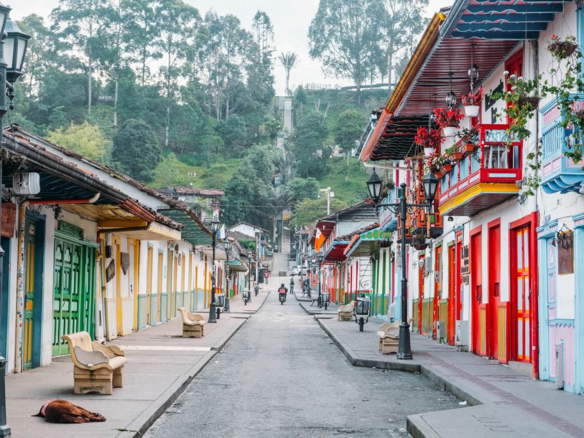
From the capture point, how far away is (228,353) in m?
18.4

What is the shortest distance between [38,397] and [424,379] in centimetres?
629

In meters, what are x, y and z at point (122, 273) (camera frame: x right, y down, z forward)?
(-4.32, 1.39, 21.56)

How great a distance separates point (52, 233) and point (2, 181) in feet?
12.3

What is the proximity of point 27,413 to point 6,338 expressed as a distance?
12.0 ft

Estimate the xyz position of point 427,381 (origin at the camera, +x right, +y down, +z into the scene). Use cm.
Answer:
(215, 258, 1341)

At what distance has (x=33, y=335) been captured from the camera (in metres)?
13.8

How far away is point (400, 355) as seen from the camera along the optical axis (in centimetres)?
1580

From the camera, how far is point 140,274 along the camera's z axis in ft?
79.7

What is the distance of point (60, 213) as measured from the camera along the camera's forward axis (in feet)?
48.8

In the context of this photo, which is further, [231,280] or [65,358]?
[231,280]

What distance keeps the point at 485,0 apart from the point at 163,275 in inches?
776

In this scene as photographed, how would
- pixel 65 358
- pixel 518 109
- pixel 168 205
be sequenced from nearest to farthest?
pixel 518 109 → pixel 65 358 → pixel 168 205

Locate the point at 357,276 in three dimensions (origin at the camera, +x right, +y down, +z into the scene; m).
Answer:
(3.37, 2.97, 43.55)

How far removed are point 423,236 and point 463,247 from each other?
11.0ft

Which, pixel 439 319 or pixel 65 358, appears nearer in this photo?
pixel 65 358

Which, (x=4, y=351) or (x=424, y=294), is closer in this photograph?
(x=4, y=351)

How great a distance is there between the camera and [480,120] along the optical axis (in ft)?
55.7

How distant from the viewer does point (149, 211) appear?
60.5 feet

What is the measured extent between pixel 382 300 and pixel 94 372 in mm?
24356

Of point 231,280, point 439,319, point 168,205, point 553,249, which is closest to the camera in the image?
point 553,249

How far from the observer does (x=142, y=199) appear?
2569cm

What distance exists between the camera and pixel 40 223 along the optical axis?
13.9 meters
